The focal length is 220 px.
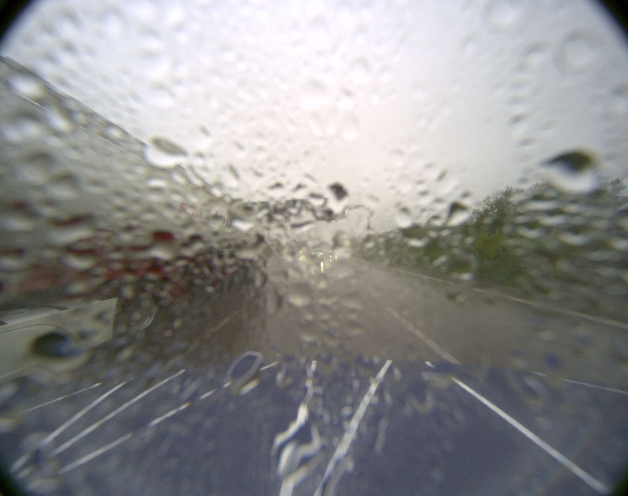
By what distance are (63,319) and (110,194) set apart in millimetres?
1836

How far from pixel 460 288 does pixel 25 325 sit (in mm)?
12280

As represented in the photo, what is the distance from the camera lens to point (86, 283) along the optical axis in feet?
11.1

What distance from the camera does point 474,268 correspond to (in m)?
9.02

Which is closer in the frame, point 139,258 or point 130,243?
point 130,243

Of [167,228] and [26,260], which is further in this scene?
[167,228]

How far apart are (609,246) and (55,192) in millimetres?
11601

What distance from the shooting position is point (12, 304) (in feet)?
8.77

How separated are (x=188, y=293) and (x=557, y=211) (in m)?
42.1

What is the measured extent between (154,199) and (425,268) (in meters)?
13.4

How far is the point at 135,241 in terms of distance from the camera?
13.0ft

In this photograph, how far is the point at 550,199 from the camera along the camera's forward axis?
90.6 feet

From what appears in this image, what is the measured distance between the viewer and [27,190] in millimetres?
2442

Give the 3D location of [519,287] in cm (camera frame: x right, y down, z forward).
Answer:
(699, 125, 753)

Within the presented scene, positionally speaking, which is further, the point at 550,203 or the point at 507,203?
the point at 507,203

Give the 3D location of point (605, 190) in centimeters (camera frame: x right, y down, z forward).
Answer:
(3311, -682, 2519)

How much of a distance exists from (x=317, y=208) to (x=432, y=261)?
24.3m

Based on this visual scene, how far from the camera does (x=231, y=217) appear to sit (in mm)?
8453

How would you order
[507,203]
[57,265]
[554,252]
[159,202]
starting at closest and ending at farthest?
[57,265] < [159,202] < [554,252] < [507,203]

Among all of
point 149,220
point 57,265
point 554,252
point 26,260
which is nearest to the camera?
point 26,260

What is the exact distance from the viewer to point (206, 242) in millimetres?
6494

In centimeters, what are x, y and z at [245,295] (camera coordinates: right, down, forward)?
(-259, 168, 818)

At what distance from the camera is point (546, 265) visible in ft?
23.1
